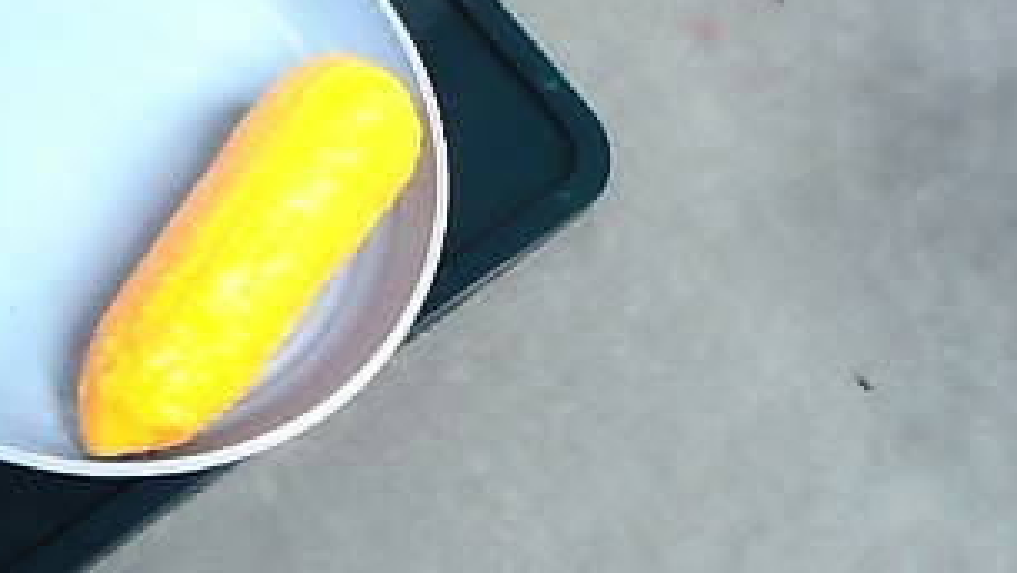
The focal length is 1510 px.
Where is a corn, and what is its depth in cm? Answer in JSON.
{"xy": [315, 164], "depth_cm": 39.8}
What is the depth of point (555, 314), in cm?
46.5
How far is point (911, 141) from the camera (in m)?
0.541
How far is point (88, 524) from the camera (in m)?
0.386
